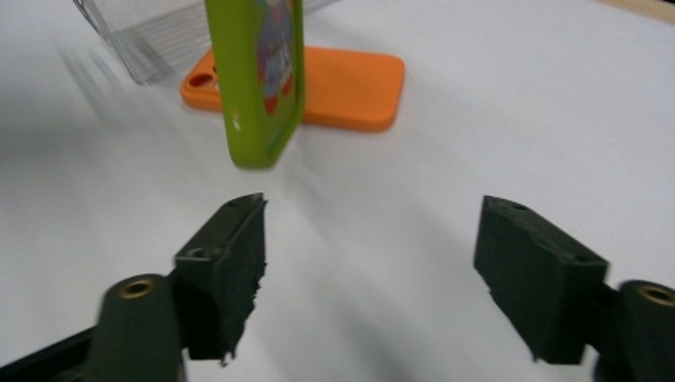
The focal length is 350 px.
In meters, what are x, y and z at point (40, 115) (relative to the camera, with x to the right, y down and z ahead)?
(-0.217, -0.056, 0.252)

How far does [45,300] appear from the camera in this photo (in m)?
0.168

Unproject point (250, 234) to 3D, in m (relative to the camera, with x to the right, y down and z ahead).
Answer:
(-0.022, 0.011, 0.087)

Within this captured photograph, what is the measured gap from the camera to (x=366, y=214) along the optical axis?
18.6 centimetres

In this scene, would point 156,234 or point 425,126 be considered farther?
point 425,126

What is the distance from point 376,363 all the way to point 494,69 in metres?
0.220

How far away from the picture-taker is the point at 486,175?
7.74 inches

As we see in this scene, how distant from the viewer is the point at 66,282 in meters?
0.172

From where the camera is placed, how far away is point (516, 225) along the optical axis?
8.1 centimetres

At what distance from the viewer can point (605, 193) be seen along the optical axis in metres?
0.185

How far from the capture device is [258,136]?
0.453 ft

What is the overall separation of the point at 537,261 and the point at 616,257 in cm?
12.9

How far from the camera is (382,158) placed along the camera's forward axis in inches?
8.21

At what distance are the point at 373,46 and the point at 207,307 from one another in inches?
10.19

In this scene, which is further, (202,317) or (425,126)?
(425,126)

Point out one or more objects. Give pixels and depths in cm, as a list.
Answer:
- flat orange phone case (343, 83): 23.5 cm
- white tabletop (495, 120): 22.2 cm
- lime-green silicone phone case (257, 88): 13.0 cm

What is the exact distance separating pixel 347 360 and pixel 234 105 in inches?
4.45

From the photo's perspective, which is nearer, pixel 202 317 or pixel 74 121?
pixel 202 317
